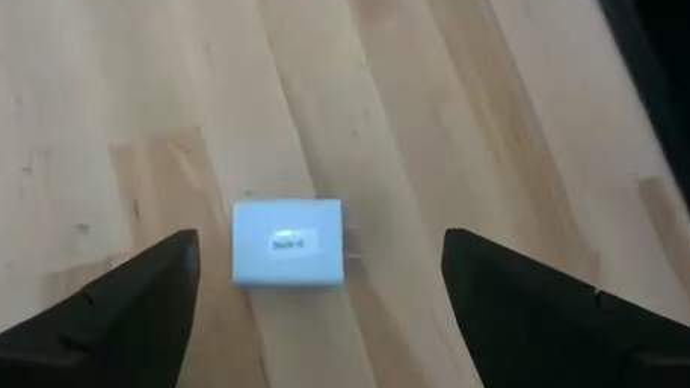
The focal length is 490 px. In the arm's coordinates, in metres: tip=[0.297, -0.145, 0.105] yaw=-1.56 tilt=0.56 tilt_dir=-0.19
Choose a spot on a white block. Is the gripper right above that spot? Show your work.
White block: pixel (287, 230)
Going straight down, the gripper lands at: (278, 252)
Offset right in the image ≈ 0.003 m
Offset up in the image ≈ 0.010 m
Image right, in the arm's axes = (cos(yaw), sin(yaw)) = (cos(-1.56), sin(-1.56)) = (0.011, -1.000)
Image up, in the arm's axes = (-sin(yaw), cos(yaw)) = (1.000, 0.011)
Move = offset right × image right + offset up × image up = 0.003 × (0.011, -1.000) + 0.010 × (1.000, 0.011) = (0.010, -0.003) m
New position = tip + move = (0.297, -0.145) + (0.010, -0.003) = (0.307, -0.148) m
Length of the move = √(0.010² + (-0.003)²) = 0.010 m
Lined up (within 0.02 m)? 0.010 < 0.02, so yes
